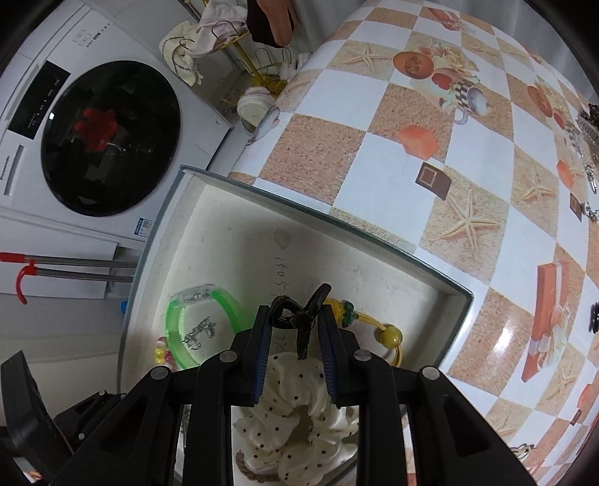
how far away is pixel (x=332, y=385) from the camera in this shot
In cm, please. 7.0 cm
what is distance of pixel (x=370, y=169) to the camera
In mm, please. 147 mm
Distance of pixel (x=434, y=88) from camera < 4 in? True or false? false
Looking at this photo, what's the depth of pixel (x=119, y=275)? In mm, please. 520 mm
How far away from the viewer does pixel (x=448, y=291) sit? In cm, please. 11.0 cm
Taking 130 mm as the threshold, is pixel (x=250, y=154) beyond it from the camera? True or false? true
